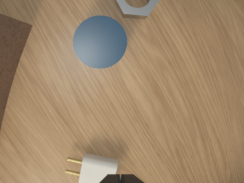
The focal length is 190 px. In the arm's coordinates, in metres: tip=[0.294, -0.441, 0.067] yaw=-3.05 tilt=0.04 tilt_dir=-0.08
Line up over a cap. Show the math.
Cap: at (100, 42)
Going straight down, the gripper lands at: (118, 127)
Error right in the image ≈ -0.019 m
Error up in the image ≈ 0.090 m
Image right, in the arm's axes = (cos(yaw), sin(yaw)) = (cos(-3.05), sin(-3.05)) = (-0.996, -0.091)
Image up, in the arm's axes = (-sin(yaw), cos(yaw)) = (0.091, -0.996)
Move = error right × image right + error up × image up = -0.019 × (-0.996, -0.091) + 0.090 × (0.091, -0.996) = (0.027, -0.088) m
New position = tip + move = (0.294, -0.441) + (0.027, -0.088) = (0.321, -0.529) m
Length of the move = √(0.027² + (-0.088)²) = 0.092 m
Lined up before moving (within 0.02 m)? 0.092 ≥ 0.02, so no
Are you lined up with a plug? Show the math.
Plug: at (93, 169)
Going straight down, the gripper lands at: (118, 127)
Error right in the image ≈ -0.027 m
Error up in the image ≈ -0.046 m
Image right, in the arm's axes = (cos(yaw), sin(yaw)) = (cos(-3.05), sin(-3.05)) = (-0.996, -0.091)
Image up, in the arm's axes = (-sin(yaw), cos(yaw)) = (0.091, -0.996)
Move = error right × image right + error up × image up = -0.027 × (-0.996, -0.091) + (-0.046) × (0.091, -0.996) = (0.023, 0.048) m
New position = tip + move = (0.294, -0.441) + (0.023, 0.048) = (0.317, -0.393) m
Length of the move = √(0.023² + 0.048²) = 0.053 m
Lined up (within 0.02 m)? 0.053 ≥ 0.02, so no
